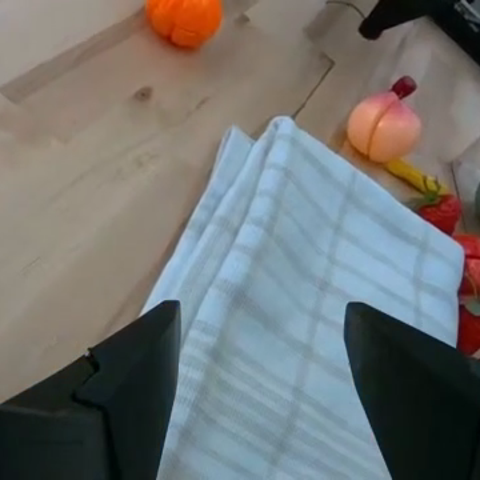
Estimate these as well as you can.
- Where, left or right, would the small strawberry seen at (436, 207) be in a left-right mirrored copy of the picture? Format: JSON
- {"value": "left"}
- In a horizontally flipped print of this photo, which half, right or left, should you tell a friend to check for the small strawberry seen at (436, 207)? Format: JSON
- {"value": "left"}
